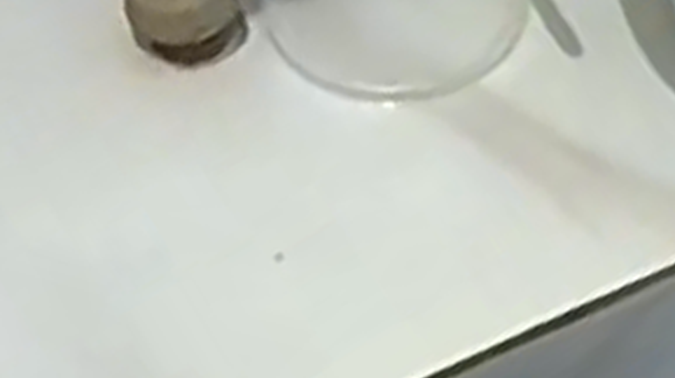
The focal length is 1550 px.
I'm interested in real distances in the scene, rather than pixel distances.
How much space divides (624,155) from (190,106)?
7.05 inches

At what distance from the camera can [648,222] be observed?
1.951 ft

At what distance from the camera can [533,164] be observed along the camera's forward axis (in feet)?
2.028

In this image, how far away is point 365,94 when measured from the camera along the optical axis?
0.641 m

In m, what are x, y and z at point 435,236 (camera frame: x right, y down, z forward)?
(0.038, 0.018, 0.593)

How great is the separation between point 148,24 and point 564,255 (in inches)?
7.60

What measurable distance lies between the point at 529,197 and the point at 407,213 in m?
0.049

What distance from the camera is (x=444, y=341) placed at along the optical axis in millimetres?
565

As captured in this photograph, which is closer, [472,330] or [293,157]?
[472,330]

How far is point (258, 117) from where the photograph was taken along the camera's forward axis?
2.089 ft

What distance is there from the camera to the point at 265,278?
1.940ft

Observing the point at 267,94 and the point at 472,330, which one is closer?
the point at 472,330

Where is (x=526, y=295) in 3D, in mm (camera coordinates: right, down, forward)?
(70, 40, 575)

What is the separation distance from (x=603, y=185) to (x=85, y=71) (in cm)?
22.4

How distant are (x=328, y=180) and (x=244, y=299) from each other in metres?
0.062

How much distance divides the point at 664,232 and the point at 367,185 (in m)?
0.117

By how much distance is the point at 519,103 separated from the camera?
63.3 centimetres

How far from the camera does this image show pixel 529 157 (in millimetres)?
620

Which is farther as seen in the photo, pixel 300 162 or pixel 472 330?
pixel 300 162

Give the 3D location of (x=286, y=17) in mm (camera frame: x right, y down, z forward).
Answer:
(-22, -72, 656)

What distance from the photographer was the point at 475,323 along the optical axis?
0.568m
